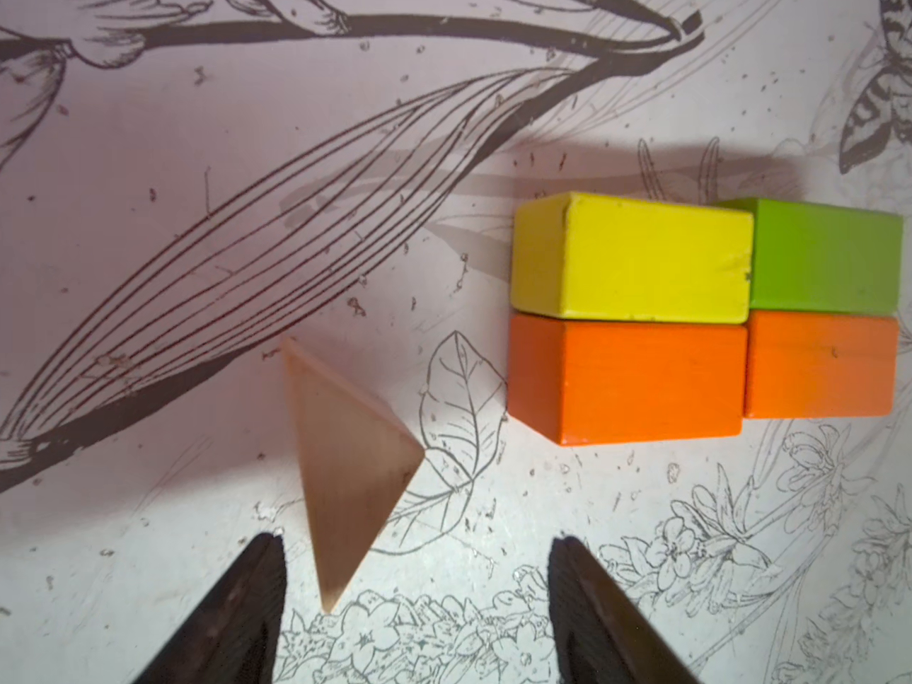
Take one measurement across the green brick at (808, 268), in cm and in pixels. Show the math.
Physical size ≈ 2.9 cm
Endpoints: (806, 310), (812, 204)
Size in the image = √((812 - 806)² + (310 - 204)²) = 106 px
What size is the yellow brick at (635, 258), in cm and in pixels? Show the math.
Physical size ≈ 6.6 cm
Endpoints: (513, 253), (750, 264)
Size in the image = √((750 - 513)² + (264 - 253)²) = 237 px
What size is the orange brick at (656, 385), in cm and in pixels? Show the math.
Physical size ≈ 6.6 cm
Endpoints: (508, 377), (743, 391)
Size in the image = √((743 - 508)² + (391 - 377)²) = 235 px
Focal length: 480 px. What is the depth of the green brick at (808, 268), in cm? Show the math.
Distance = focal length × physical size / size in the image = 480 × 2.9 / 106 = 13.1 cm
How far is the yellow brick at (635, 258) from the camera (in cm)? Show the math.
Distance = focal length × physical size / size in the image = 480 × 6.6 / 237 = 13.4 cm
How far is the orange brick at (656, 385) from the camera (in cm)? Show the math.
Distance = focal length × physical size / size in the image = 480 × 6.6 / 235 = 13.5 cm
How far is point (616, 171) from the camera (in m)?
0.16
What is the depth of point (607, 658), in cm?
6.7
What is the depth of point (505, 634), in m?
0.15
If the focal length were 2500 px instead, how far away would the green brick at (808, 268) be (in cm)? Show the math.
Distance = focal length × physical size / size in the image = 2500 × 2.9 / 106 = 68.4 cm
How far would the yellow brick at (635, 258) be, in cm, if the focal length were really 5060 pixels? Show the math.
Distance = focal length × physical size / size in the image = 5060 × 6.6 / 237 = 140.9 cm
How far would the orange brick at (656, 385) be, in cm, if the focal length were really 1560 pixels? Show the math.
Distance = focal length × physical size / size in the image = 1560 × 6.6 / 235 = 43.8 cm
